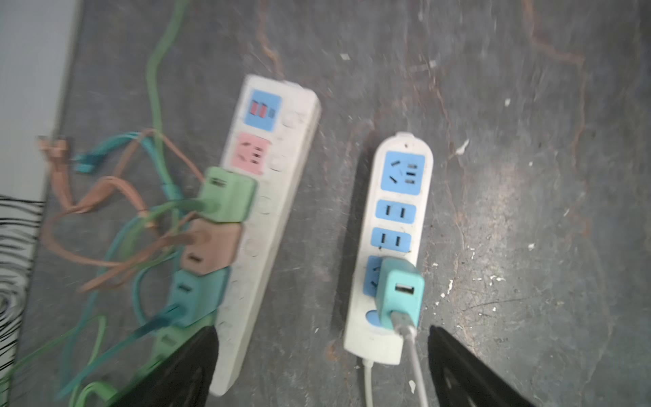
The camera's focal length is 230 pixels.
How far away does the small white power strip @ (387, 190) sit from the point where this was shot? 204 millimeters
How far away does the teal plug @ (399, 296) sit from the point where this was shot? 156 millimeters
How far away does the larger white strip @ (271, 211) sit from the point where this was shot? 224 millimeters
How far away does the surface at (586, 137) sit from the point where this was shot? 202 millimeters
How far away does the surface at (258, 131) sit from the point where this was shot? 230 millimeters
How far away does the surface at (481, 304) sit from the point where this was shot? 213 millimeters
